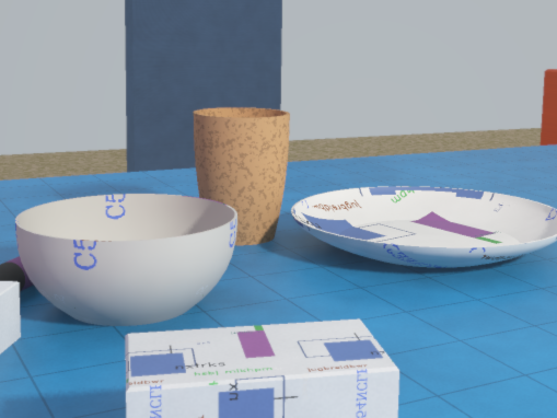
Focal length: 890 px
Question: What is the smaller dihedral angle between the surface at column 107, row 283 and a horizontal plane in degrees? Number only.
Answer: 73

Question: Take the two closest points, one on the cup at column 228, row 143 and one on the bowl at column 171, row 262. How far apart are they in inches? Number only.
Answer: 2.2

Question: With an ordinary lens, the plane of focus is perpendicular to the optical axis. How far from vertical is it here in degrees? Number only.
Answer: 12

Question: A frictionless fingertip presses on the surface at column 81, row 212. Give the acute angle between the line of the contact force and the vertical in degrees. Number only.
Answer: 86

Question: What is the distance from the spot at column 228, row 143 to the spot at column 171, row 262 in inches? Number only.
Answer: 5.3

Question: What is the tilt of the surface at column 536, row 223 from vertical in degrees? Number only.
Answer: 60

